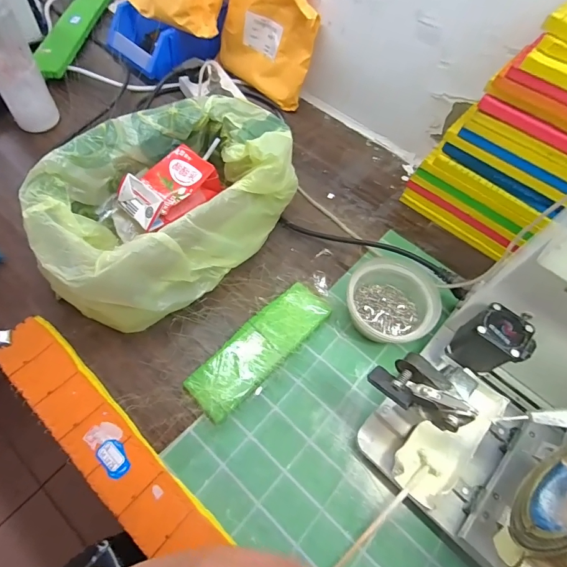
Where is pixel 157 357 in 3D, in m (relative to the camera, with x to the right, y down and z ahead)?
(-0.141, 0.083, 0.410)

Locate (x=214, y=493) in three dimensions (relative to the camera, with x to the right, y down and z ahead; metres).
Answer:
(-0.066, 0.200, 0.351)

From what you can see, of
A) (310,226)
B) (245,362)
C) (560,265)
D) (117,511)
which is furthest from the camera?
(310,226)

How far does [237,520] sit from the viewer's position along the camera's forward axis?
1.126ft

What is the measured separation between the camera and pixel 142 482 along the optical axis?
0.326 m

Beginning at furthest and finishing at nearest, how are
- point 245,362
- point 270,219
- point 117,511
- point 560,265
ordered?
1. point 270,219
2. point 245,362
3. point 117,511
4. point 560,265

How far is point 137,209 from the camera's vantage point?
1.355 ft

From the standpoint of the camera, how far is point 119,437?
34.0cm

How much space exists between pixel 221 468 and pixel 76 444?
0.450ft

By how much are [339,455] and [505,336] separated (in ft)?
0.625

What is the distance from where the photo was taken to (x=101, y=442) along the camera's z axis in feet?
1.109

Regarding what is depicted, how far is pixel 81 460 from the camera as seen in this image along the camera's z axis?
1.081 ft

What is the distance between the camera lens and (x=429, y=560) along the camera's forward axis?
34.8cm

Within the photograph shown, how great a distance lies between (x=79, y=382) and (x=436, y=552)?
14.53 inches

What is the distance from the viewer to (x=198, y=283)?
41.4 cm

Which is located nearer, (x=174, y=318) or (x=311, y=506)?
(x=311, y=506)

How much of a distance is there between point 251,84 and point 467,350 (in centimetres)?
53.2

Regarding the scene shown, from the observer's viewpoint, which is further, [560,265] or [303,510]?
[303,510]

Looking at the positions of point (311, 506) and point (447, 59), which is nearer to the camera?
point (311, 506)

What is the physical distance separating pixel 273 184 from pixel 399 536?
371 mm

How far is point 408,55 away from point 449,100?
0.269 feet

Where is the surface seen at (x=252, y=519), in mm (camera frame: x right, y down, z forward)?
(-30, 219, 347)

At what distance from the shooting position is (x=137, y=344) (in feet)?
1.361
